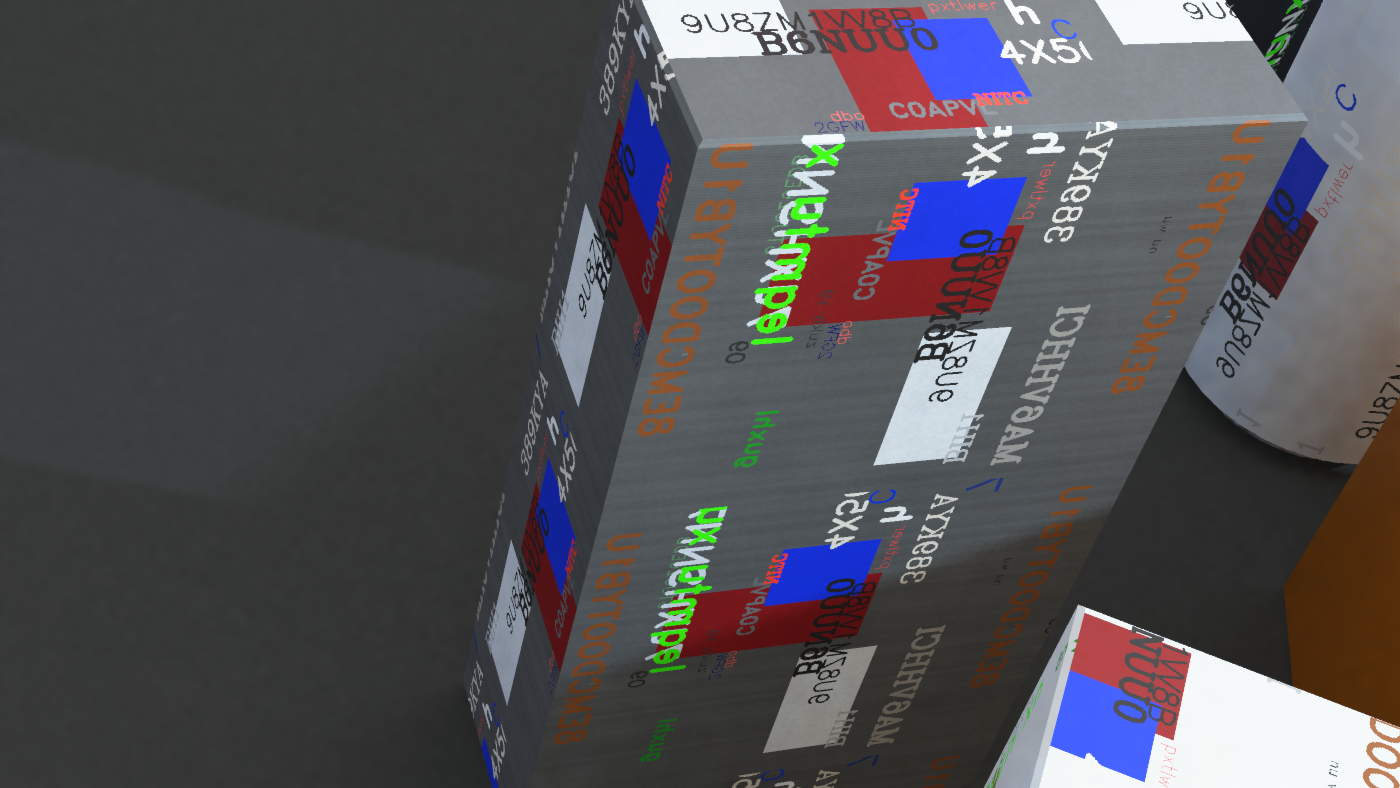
How far off is the spot at pixel 680,569 from whoever took this picture, in millimetres? Roughly is fine. Use a full sentence. -> From the look of it, the spot at pixel 680,569 is 361 mm from the camera.
Estimate the distance from the camera to the spot at pixel 1143,462. In millimetres, please. Roughly is fine. Use a full sentence. -> Looking through the camera, the spot at pixel 1143,462 is about 517 mm away.
Let me know the depth of the spot at pixel 708,290. In millimetres, please. Roughly is fine. Use a full sentence. -> The spot at pixel 708,290 appears at a camera distance of 313 mm.
In this image, is the spot at pixel 1151,460 over 300 mm away from the camera? -> yes
How far does the camera sit from the spot at pixel 1393,578, in millimetres? Roughly is fine. Use a full sentence. -> The z-distance from the camera to the spot at pixel 1393,578 is 437 mm.
